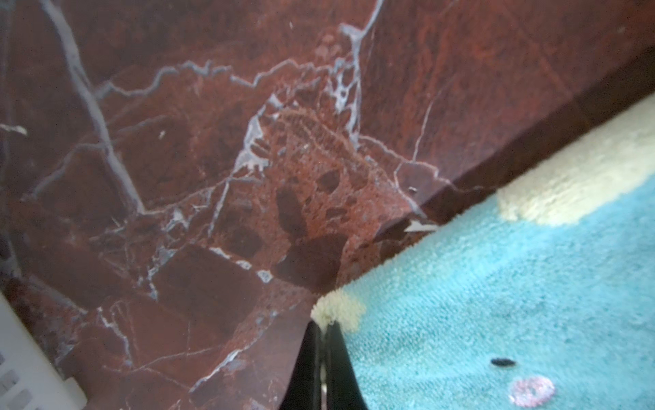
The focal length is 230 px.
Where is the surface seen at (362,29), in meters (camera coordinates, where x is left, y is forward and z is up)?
(-0.011, 0.068, 0.048)

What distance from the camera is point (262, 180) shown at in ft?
0.275

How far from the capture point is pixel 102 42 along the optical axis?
0.255ft

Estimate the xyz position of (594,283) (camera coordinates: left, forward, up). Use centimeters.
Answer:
(-9.3, 8.0, -2.6)

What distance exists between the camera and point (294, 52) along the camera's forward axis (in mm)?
71

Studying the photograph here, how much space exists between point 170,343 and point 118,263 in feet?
0.141

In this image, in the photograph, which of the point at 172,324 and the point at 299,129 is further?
the point at 172,324

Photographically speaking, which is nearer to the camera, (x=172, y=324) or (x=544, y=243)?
(x=544, y=243)

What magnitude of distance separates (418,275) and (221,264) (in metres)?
0.078

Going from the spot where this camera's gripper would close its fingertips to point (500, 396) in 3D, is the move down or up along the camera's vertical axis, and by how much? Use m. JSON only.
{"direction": "down", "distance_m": 0.026}

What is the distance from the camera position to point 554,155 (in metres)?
0.070

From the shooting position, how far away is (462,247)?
0.078 m

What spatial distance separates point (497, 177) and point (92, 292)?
17.6cm

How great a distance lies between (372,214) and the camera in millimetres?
82

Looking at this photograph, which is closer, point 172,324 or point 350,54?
point 350,54

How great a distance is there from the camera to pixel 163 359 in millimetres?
115

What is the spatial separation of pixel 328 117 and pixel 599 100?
78 mm

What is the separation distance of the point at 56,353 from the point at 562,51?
9.73 inches

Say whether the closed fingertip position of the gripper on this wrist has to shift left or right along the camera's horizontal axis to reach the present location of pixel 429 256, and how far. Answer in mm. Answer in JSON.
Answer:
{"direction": "right", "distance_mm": 37}

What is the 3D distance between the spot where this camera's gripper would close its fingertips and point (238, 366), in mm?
49

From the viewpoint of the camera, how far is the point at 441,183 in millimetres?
77

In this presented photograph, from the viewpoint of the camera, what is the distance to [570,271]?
0.078 meters

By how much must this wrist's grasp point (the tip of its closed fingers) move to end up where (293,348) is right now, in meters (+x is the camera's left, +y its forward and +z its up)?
(0.014, 0.009, -0.009)

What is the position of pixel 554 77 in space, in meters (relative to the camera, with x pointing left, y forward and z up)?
(-0.065, 0.065, 0.034)

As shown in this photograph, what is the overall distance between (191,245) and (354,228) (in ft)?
0.221
